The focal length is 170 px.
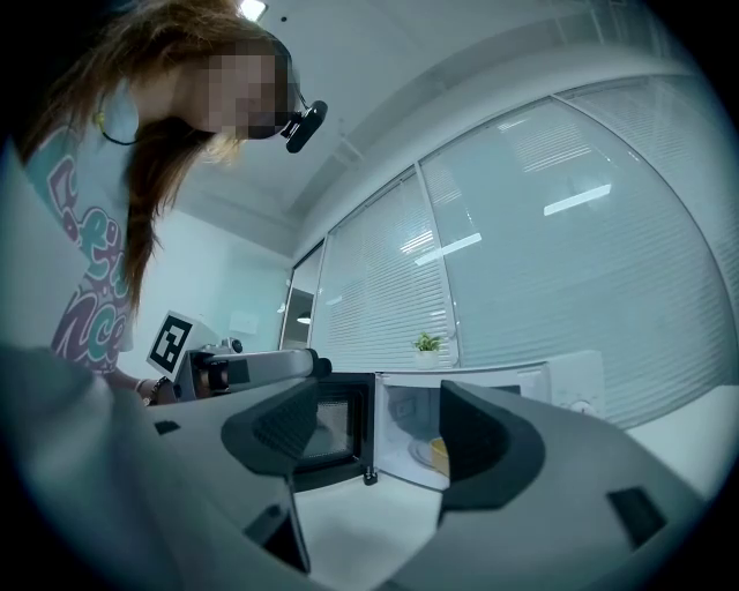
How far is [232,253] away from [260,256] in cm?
35.2

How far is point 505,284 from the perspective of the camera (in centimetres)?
50.8

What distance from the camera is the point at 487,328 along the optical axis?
513mm

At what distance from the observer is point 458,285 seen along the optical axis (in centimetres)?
63.1

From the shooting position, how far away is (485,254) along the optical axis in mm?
584

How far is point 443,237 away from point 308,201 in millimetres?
2498

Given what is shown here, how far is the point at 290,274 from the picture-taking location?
224.6cm

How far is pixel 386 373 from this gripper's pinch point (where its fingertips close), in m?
0.302

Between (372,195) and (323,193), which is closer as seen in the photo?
(372,195)

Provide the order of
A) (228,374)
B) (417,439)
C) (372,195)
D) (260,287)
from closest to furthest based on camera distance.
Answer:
(228,374) < (417,439) < (372,195) < (260,287)

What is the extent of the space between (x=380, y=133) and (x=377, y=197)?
1162 mm

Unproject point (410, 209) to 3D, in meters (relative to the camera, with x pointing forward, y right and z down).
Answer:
(0.968, 0.231, -0.519)

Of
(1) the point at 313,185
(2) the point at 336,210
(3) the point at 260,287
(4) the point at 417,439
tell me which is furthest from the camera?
(1) the point at 313,185

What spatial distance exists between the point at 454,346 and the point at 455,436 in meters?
0.568

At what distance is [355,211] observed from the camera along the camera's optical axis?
1.443m

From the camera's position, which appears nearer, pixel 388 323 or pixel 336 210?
pixel 388 323

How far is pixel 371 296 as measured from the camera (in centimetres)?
98.1

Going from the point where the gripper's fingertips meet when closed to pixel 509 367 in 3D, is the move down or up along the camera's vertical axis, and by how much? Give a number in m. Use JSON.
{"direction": "down", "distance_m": 0.060}

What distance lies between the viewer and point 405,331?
750 mm

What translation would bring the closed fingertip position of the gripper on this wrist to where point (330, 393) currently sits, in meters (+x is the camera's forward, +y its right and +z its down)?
(0.206, -0.073, 0.136)

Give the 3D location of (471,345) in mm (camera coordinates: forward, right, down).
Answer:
(535, 339, 168)

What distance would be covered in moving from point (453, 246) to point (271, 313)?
202.5 centimetres

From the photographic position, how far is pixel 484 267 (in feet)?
1.888

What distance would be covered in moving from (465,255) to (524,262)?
0.735 ft

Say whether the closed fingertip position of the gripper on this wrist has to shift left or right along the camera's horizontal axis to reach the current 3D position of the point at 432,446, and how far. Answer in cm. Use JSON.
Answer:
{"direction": "right", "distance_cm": 12.6}

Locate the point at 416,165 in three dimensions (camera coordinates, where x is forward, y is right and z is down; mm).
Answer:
(1030, 309, -910)

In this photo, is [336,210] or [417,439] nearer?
[417,439]
